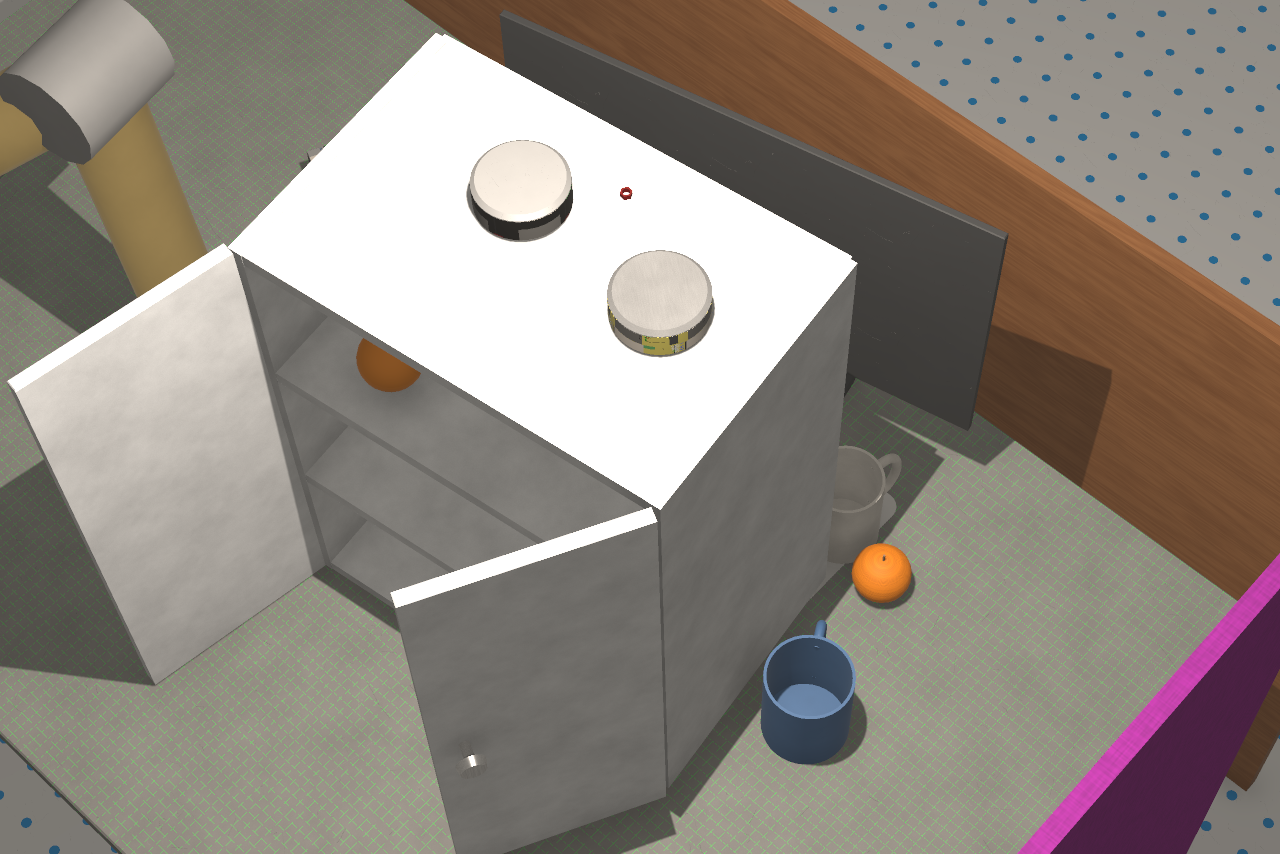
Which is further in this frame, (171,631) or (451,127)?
(171,631)

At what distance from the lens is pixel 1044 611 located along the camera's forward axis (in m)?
2.35

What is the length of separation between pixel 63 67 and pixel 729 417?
0.69 meters

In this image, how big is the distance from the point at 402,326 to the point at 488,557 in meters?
0.37

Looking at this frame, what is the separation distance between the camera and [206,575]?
2.24 m

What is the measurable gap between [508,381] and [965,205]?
86.2 cm

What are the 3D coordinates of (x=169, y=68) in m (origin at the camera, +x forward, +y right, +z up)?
(2.107, -0.432, 0.329)

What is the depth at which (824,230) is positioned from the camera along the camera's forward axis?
7.146 feet

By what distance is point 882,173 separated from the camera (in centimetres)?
261.5

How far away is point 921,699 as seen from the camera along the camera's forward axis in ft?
7.54

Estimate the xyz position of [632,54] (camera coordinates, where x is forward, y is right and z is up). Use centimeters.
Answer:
(284.1, -0.9, 46.1)

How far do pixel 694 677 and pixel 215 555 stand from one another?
486 mm

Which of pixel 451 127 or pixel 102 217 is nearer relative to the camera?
pixel 451 127

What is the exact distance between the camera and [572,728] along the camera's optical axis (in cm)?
203.6

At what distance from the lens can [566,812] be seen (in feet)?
7.19

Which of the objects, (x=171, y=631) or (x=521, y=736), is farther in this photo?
(x=171, y=631)

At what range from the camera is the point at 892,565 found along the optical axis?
231.7 cm
